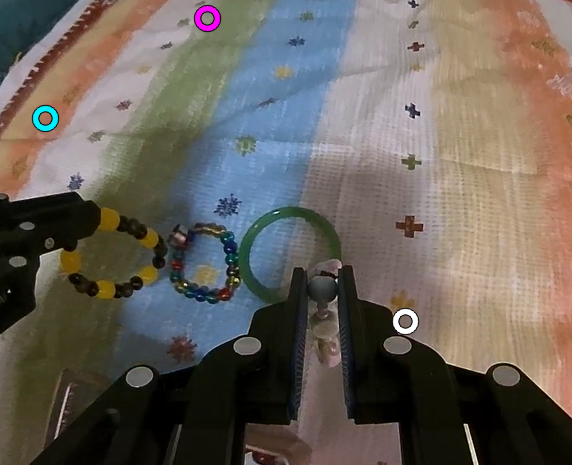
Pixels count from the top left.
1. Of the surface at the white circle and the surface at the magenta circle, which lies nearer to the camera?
surface at the white circle
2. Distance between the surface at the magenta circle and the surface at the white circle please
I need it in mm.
469
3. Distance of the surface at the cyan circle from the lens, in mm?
394
